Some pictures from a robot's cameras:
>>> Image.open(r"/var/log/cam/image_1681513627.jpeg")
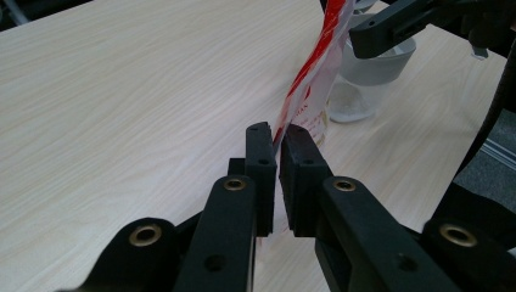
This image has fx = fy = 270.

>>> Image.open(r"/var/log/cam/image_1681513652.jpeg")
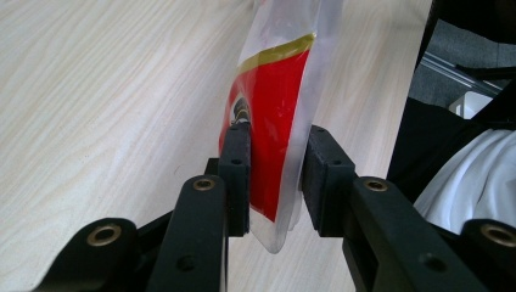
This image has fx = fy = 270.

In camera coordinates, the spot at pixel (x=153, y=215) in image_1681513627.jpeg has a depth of 25.6 cm.
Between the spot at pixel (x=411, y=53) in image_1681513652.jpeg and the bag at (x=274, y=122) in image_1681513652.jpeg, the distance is 31.9 cm.
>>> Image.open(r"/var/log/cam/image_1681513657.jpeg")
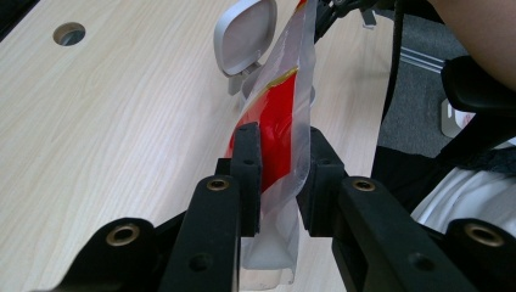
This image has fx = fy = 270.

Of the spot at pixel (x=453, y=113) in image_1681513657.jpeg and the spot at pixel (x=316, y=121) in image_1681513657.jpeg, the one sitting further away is the spot at pixel (x=453, y=113) in image_1681513657.jpeg.
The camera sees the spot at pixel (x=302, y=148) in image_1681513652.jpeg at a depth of 9.6 cm.
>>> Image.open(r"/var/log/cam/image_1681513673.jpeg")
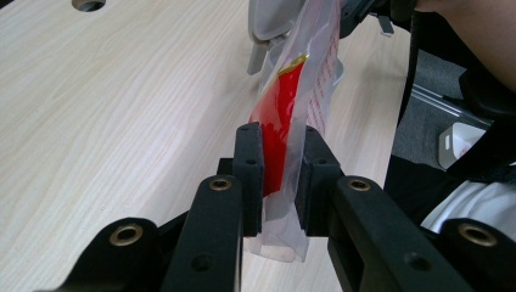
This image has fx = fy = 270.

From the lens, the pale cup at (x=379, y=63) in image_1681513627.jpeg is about 26.1 cm away.
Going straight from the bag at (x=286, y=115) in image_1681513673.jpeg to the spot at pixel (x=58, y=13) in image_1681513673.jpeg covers 46.8 cm.
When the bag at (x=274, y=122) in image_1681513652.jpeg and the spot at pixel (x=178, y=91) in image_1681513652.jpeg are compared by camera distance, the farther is the spot at pixel (x=178, y=91) in image_1681513652.jpeg.
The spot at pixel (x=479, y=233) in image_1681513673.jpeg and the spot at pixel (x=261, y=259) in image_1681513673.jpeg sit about 24.7 cm from each other.
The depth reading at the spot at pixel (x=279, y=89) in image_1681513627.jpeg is 36.4 cm.
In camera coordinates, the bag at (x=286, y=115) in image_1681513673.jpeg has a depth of 9.6 cm.
